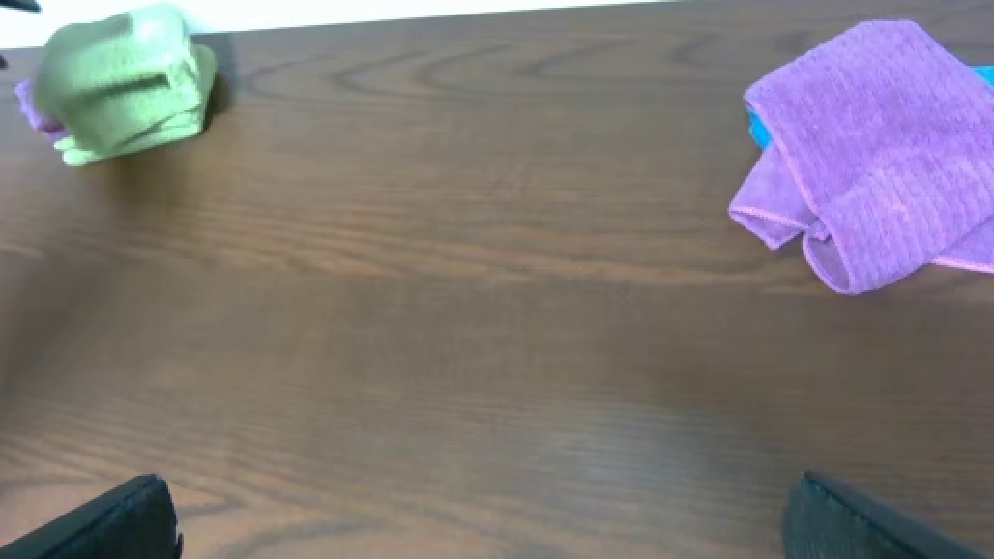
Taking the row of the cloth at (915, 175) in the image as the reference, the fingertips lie below it.
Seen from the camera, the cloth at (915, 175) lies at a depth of 383 millimetres.
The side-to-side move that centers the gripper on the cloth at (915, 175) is 273 millimetres to the right.
